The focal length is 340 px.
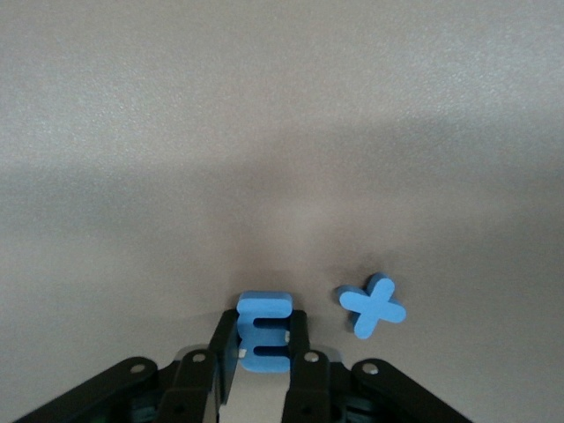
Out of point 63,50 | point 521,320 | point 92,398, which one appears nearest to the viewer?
point 92,398

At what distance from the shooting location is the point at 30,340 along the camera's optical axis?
0.160 m

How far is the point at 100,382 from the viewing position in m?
0.102

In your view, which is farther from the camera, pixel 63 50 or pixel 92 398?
pixel 63 50

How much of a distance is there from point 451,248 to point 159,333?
0.452ft

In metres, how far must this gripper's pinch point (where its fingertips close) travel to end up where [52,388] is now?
0.106

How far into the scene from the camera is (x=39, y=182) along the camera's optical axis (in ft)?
0.475

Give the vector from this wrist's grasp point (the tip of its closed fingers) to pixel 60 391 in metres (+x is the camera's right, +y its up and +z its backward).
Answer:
(-0.099, -0.024, -0.001)

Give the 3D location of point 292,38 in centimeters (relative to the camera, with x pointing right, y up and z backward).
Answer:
(0.3, 6.9, -13.2)

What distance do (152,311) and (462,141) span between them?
6.04 inches

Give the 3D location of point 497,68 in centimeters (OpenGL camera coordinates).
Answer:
(8.3, 5.8, -13.3)

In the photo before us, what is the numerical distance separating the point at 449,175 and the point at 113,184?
0.464 feet

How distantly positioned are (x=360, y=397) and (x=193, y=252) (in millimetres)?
88

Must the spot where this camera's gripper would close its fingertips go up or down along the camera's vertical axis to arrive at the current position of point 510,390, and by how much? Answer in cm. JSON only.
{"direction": "down", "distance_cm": 2.2}

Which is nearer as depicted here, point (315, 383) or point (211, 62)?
point (315, 383)

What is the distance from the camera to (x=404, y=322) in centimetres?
15.6

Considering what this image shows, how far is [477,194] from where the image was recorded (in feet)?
0.469

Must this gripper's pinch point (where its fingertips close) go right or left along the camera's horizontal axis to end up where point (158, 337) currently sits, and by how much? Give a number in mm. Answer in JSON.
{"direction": "left", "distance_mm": 49}

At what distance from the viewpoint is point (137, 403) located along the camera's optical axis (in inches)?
4.13

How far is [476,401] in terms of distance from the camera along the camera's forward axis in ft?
0.538

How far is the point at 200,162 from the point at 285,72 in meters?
0.050

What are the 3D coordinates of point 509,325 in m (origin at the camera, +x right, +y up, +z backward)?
(0.103, -0.051, -0.155)

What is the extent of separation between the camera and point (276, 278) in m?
0.152

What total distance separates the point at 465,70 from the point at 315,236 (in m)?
0.089

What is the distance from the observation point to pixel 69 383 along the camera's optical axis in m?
0.165

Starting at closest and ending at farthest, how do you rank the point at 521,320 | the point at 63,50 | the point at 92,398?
the point at 92,398
the point at 63,50
the point at 521,320
